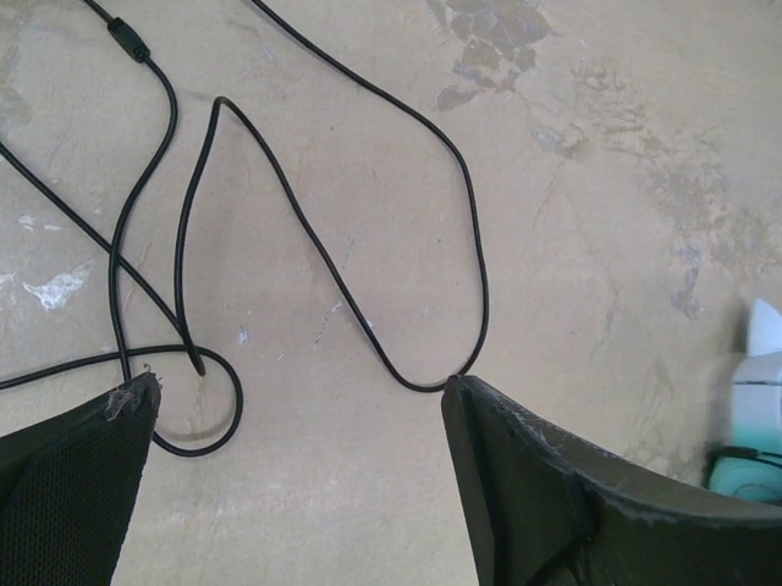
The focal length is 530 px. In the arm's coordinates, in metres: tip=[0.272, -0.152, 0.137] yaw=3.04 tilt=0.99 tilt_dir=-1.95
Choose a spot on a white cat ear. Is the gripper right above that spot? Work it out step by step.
White cat ear: at (772, 338)
Spot straight below the gripper: (227, 370)
Offset right in the picture ~ 0.422 m
Offset up in the picture ~ 0.022 m
Picture right, in the arm's axes = (cos(yaw), sin(yaw)) = (cos(3.04), sin(3.04)) = (-0.995, 0.101)
Picture up, in the arm's axes = (-sin(yaw), cos(yaw)) = (-0.101, -0.995)
Move = offset right * picture right + offset up * picture up = 0.422 * (-0.995, 0.101) + 0.022 * (-0.101, -0.995) = (-0.422, 0.021) m
New position = tip + move = (0.272, -0.152) + (-0.422, 0.021) = (-0.150, -0.131) m
Length of the move = sqrt((-0.422)**2 + 0.021**2) = 0.423 m
Lined up (within 0.02 m)? 0.423 >= 0.02, so no
